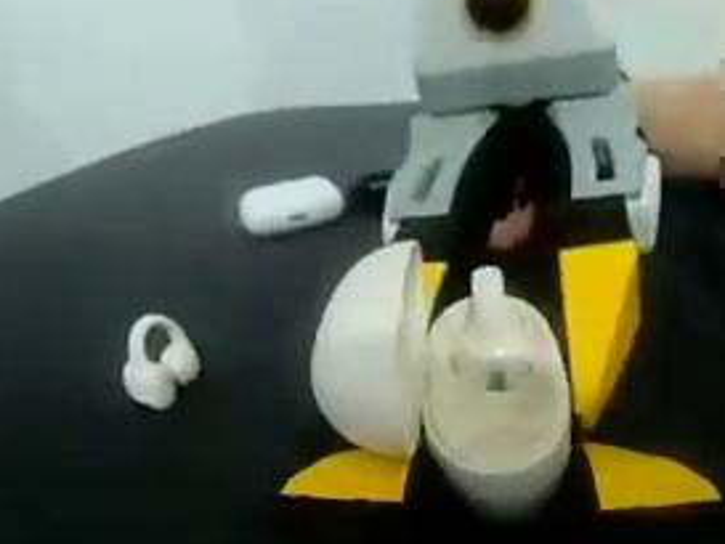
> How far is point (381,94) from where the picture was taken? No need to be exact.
about 75cm
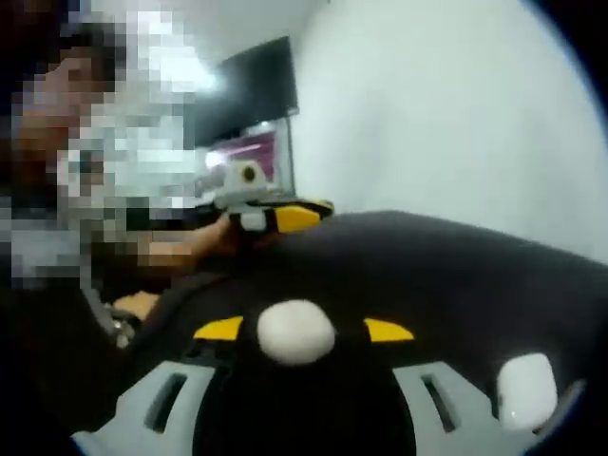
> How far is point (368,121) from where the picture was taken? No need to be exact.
about 81cm
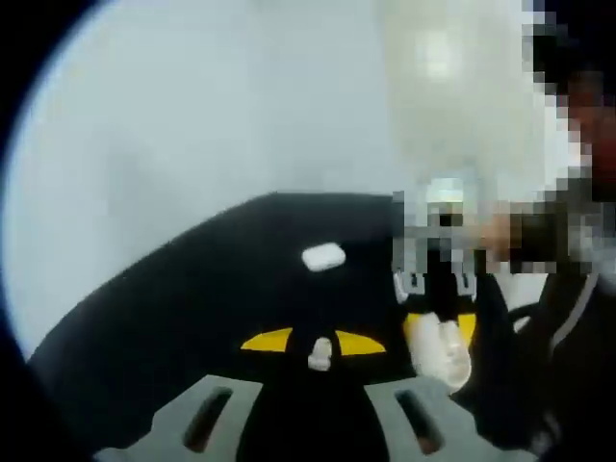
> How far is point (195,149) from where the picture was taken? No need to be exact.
about 46cm
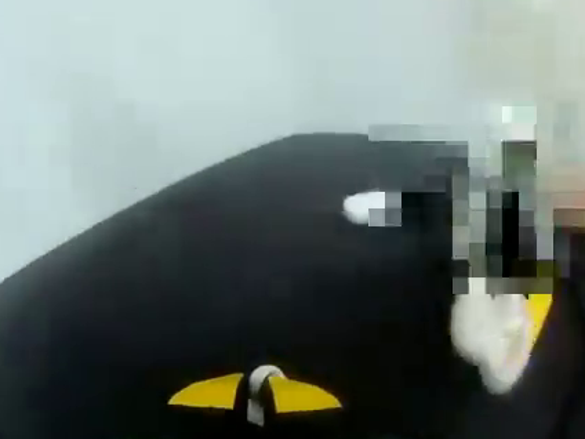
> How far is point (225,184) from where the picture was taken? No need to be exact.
about 50cm
